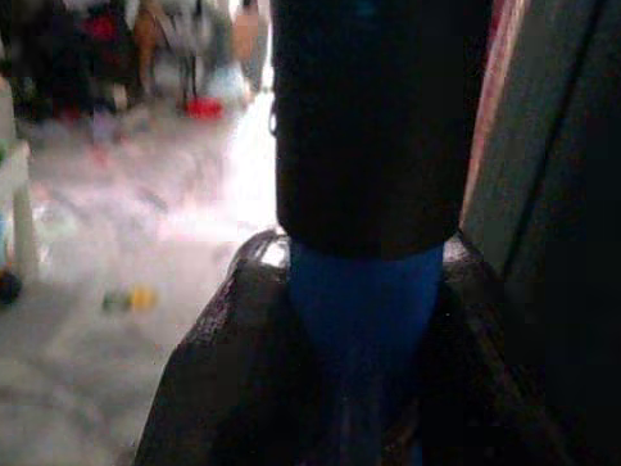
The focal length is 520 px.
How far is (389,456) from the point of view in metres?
0.078

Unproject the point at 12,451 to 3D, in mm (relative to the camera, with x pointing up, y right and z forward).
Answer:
(-400, -548, 961)

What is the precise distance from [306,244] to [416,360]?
0.024m

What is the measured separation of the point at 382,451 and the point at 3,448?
43.94 inches

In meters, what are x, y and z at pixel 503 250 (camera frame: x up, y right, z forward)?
(-0.029, 0.316, 0.862)

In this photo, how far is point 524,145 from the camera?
2.571ft

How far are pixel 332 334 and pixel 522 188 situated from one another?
0.818m

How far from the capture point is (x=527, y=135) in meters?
0.777

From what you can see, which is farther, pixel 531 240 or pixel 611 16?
pixel 531 240

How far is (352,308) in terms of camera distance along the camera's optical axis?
0.213ft

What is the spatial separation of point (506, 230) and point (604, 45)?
0.300m

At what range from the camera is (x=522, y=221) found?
32.77 inches

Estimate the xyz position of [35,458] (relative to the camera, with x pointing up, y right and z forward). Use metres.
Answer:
(-0.410, -0.501, 0.952)

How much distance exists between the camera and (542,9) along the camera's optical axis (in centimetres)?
68.7

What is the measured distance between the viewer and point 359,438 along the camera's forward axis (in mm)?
74

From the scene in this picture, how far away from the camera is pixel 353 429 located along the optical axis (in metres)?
0.074

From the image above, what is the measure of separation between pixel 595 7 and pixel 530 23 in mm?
83

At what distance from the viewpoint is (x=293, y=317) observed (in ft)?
0.225
